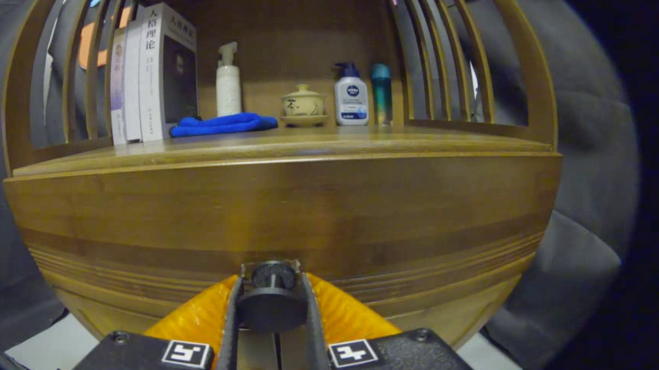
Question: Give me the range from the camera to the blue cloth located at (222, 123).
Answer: 31.2 centimeters

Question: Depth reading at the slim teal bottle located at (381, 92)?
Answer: 45.4 centimeters

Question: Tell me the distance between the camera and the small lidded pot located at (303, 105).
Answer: 38.1 centimeters

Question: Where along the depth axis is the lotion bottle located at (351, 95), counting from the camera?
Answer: 42.6 centimeters

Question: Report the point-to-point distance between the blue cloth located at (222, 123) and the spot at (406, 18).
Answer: 43.5 centimeters

